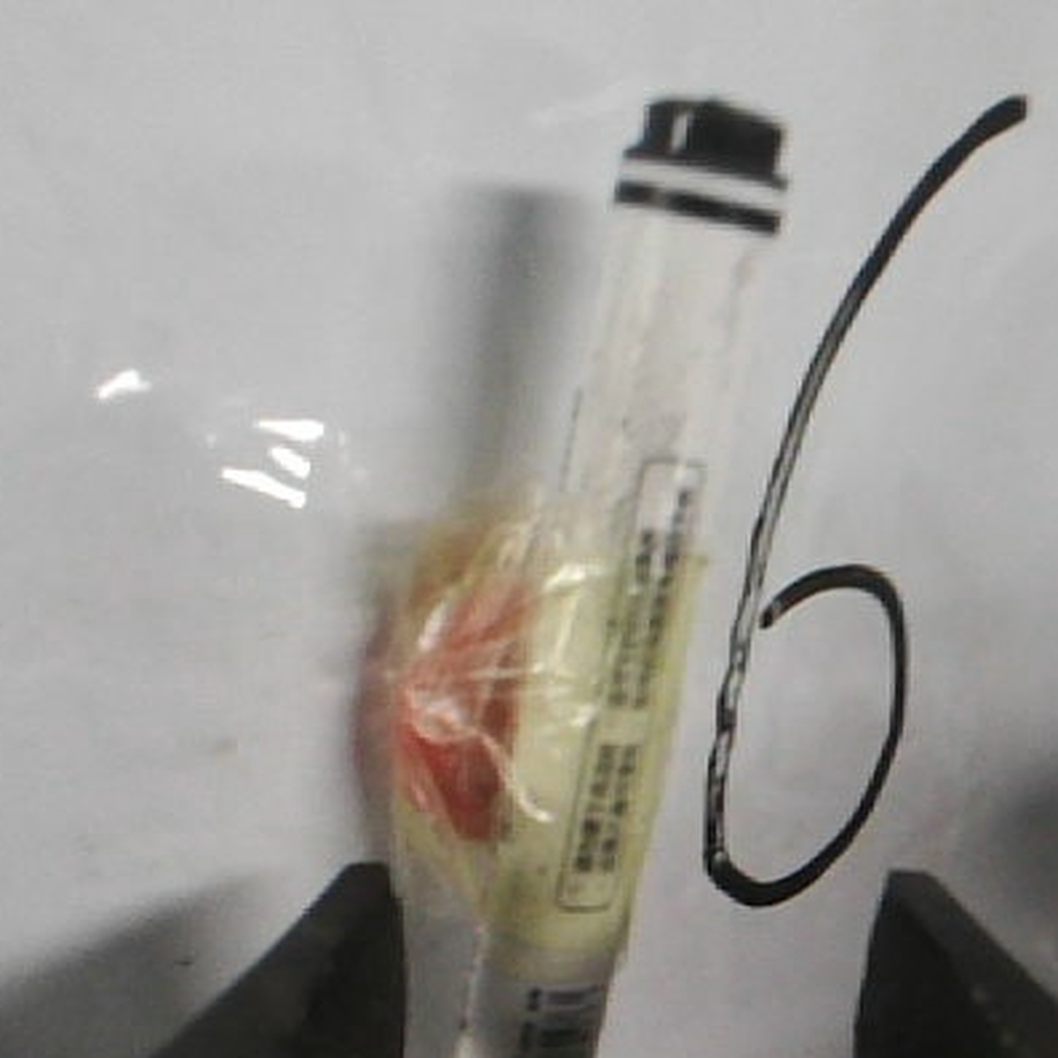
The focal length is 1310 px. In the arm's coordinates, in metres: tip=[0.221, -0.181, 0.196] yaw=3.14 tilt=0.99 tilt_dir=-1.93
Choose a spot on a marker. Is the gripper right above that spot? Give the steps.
Marker: pixel (605, 722)
Spot straight below the gripper: (578, 991)
Error right in the picture ≈ -0.007 m, ignoring height (the point only appears right of the landing spot because of the viewpoint)
Error up in the picture ≈ 0.019 m
Picture right, in the arm's axes = (cos(yaw), sin(yaw)) = (cos(3.14), sin(3.14)) = (-1.000, 0.002)
Picture up, in the arm's axes = (-sin(yaw), cos(yaw)) = (-0.002, -1.000)
Move = error right × picture right + error up × picture up = -0.007 × (-1.000, 0.002) + 0.019 × (-0.002, -1.000) = (0.007, -0.019) m
Goal = tip + move = (0.221, -0.181) + (0.007, -0.019) = (0.228, -0.200) m
Distance to move = √(0.007² + (-0.019)²) = 0.02025 m
Lined up (within 0.02 m)? 0.02025 ≥ 0.02, so no
